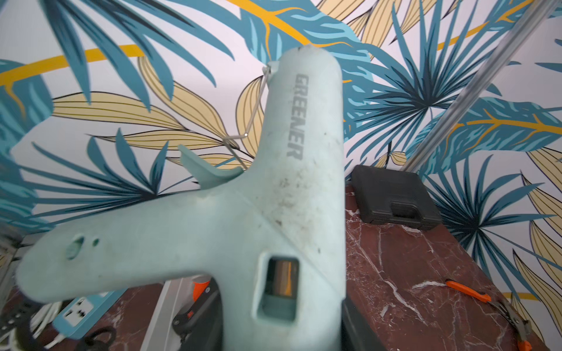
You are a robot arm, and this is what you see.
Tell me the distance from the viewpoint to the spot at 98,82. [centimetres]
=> Roughly 31.3 cm from the viewpoint.
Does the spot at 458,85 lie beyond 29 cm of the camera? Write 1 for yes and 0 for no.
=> 1
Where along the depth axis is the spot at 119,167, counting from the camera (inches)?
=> 16.8 in or so.
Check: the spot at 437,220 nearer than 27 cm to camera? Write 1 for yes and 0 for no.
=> 0
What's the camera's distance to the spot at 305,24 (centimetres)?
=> It's about 35.0 cm away.
